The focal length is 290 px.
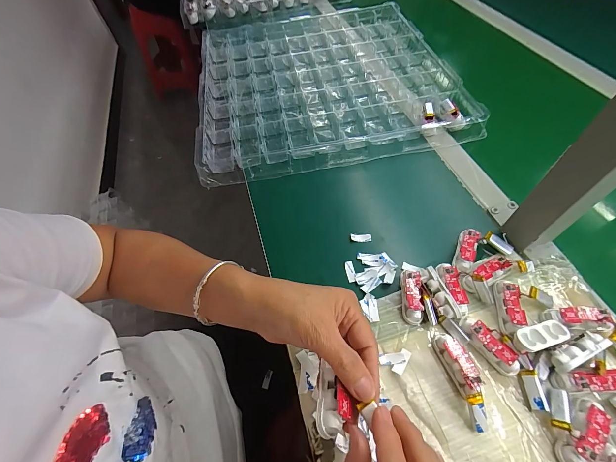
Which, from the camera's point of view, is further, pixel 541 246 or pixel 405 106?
pixel 405 106

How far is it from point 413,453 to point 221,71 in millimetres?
711

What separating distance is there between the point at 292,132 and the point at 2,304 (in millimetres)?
420

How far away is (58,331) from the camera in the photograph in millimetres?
212

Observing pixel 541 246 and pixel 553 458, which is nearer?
pixel 553 458

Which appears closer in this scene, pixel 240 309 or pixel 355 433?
pixel 355 433

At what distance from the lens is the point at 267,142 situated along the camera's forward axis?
1.624 ft

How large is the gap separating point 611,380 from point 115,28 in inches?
117.06

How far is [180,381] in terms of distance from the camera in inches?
14.13

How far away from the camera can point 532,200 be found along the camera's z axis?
31.7cm

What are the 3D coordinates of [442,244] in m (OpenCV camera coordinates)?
(0.169, 0.017, 0.361)

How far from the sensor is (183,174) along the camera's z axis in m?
1.57

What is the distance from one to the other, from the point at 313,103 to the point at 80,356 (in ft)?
1.65

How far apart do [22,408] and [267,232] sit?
29.1 cm

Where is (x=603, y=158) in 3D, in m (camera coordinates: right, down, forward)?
(0.250, -0.061, 0.240)

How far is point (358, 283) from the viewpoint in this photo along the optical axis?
0.34 metres

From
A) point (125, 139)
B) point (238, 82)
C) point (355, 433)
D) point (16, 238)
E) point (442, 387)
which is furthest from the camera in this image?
point (125, 139)

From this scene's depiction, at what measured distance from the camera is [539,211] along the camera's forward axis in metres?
0.31

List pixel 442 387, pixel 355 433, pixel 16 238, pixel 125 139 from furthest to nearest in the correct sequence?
1. pixel 125 139
2. pixel 442 387
3. pixel 16 238
4. pixel 355 433

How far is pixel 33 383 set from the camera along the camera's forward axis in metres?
0.18

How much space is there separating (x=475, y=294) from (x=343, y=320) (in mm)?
186

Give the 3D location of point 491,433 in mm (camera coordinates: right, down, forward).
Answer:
(165, 182, 259)

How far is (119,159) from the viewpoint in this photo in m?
1.62
